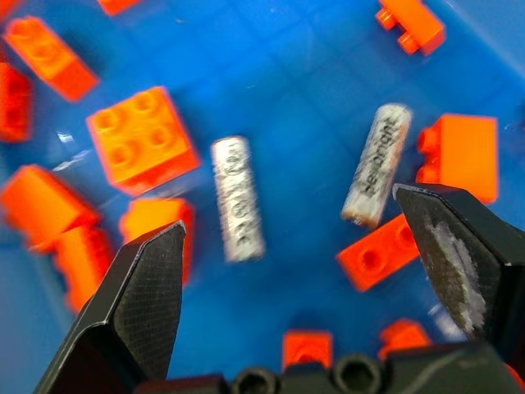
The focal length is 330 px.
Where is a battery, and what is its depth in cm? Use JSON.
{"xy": [369, 193], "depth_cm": 11.8}
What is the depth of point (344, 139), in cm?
13.7
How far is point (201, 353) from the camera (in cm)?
11.4
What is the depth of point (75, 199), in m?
0.127
